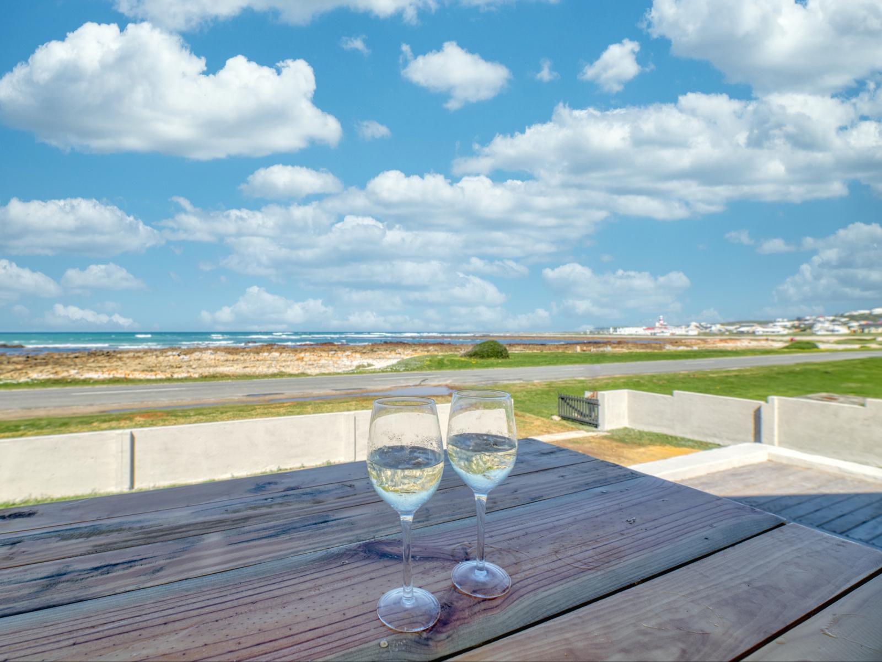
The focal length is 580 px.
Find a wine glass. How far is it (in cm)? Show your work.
Location: (405, 492)
Endpoints: (403, 397), (408, 630)
Size in pixels = sqrt((408 - 403)**2 + (630 - 397)**2) = 233 px
Real size ~ 20.5 cm
Distance from the camera = focal length * real size / size in pixels = 580 * 20.5 / 233 = 51.0 cm
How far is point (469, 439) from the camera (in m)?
0.54
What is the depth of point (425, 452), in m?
0.51
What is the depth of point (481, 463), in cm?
53.0
